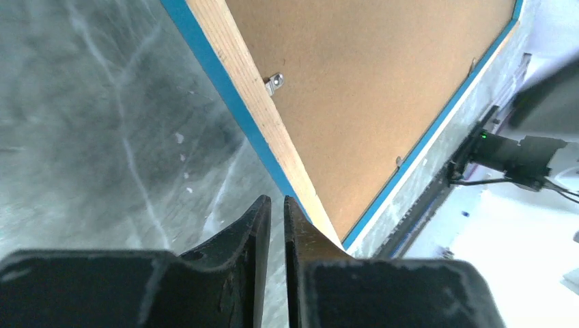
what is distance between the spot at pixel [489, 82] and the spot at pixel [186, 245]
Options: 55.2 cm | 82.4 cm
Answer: 55.2 cm
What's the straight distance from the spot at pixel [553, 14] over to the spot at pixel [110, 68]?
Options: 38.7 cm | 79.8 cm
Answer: 79.8 cm
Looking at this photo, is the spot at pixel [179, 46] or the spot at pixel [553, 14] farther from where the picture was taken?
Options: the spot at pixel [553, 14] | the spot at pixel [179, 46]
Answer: the spot at pixel [553, 14]
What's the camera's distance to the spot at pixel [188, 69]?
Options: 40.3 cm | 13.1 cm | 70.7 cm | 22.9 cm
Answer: 13.1 cm
